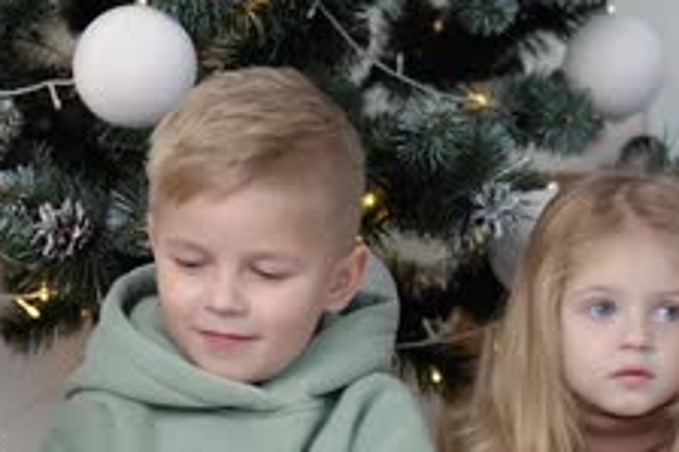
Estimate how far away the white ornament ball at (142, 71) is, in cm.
154.8
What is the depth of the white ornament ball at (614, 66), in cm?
187.9
